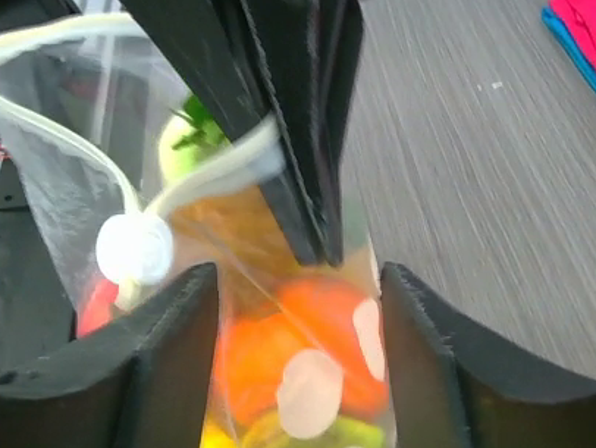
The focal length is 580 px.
> I'm wondering how far pixel [285, 246] is from pixel [311, 115]. I need it in inches. Format: JSON
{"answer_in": 1.6}
> How far is pixel [209, 222] to pixel [311, 152]? I need it in inches. Format: JSON
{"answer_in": 1.2}
> Pixel [311, 115] and pixel [57, 287]: which one is nearer to the camera? Format: JSON
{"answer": "pixel [311, 115]"}
> I want to know how far pixel [209, 222] is from the camera. I need it in inches. Format: JSON
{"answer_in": 5.6}
> Which lies at the greater depth: pixel [285, 246] or pixel [307, 91]? Format: JSON
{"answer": "pixel [285, 246]"}
> If I'm looking through this camera, how far away is pixel [311, 152]? I need it in inches. Format: JSON
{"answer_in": 5.6}
> distance camera pixel [234, 56]
I need it in inches. Format: JSON
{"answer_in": 5.0}
